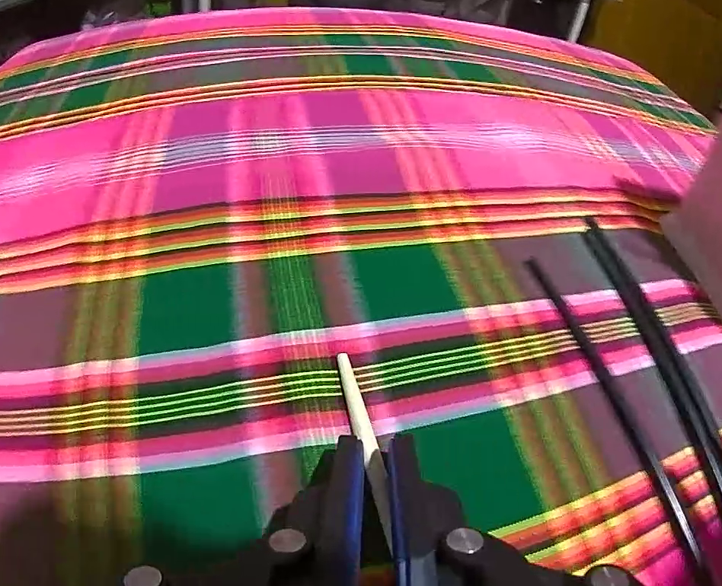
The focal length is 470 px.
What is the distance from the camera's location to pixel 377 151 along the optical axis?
0.746 feet

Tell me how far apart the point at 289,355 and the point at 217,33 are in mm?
332

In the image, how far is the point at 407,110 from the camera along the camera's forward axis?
0.26 m

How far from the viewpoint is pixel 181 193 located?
192 mm

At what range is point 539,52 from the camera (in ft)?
1.42

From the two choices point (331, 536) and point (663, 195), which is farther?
point (663, 195)

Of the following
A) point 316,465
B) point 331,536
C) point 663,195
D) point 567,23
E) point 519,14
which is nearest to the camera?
point 331,536

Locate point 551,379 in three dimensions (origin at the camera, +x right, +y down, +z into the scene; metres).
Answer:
(0.066, 0.029, 0.152)

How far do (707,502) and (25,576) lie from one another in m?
0.22

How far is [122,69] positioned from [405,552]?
0.36 metres

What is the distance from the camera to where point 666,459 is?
0.13 meters

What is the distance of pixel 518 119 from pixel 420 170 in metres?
0.11

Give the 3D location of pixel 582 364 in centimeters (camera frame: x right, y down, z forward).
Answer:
(8.1, 2.5, 15.8)

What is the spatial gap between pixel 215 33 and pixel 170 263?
287 millimetres

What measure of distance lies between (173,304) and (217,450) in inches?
2.22

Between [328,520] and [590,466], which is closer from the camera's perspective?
[328,520]

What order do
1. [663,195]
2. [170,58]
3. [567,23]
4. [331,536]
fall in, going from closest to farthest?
[331,536]
[663,195]
[170,58]
[567,23]

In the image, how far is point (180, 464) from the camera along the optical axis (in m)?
0.12

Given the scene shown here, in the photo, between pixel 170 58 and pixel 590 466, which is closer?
pixel 590 466

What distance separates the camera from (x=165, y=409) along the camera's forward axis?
0.423 feet

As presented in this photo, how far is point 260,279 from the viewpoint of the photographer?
166 millimetres

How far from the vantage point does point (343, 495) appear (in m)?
0.09

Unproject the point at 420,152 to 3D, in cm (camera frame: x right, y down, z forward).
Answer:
(3.0, -7.2, 23.2)
